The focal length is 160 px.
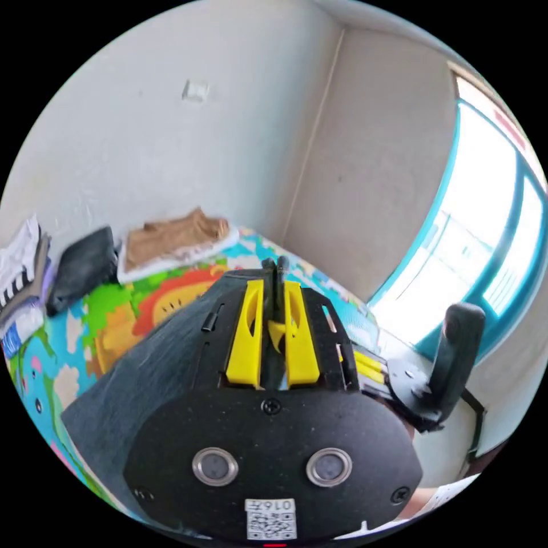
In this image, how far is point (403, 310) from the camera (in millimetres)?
1392

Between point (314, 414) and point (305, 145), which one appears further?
point (305, 145)

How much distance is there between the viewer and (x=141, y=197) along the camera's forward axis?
0.566 meters

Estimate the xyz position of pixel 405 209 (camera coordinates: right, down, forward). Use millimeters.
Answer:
(1056, -567, 971)

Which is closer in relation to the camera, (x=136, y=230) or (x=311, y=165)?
(x=136, y=230)

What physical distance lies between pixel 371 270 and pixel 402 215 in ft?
1.909

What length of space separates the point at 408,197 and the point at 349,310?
111.5 centimetres

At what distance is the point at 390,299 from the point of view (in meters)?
1.451

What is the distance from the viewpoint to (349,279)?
1.547 m

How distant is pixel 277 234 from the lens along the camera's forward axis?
70.19 inches

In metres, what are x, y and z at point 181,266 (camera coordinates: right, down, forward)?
(-0.360, -0.052, 0.552)

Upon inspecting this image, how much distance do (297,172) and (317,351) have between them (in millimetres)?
1640

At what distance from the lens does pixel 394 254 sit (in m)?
1.172

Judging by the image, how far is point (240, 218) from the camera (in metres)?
1.213

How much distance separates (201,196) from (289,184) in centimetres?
87.3

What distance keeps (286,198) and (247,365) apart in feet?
5.420

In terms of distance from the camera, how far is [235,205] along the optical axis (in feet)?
3.569

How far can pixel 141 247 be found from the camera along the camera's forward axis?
509 mm

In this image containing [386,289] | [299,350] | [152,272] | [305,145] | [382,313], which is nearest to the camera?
[299,350]

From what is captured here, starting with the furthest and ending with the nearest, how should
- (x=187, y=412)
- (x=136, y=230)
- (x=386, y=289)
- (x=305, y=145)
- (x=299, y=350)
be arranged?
(x=386, y=289)
(x=305, y=145)
(x=136, y=230)
(x=299, y=350)
(x=187, y=412)

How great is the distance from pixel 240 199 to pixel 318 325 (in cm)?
120.4

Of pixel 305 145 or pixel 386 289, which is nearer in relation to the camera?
pixel 305 145

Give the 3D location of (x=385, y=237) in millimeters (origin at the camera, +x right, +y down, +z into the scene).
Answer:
(950, -364, 1172)
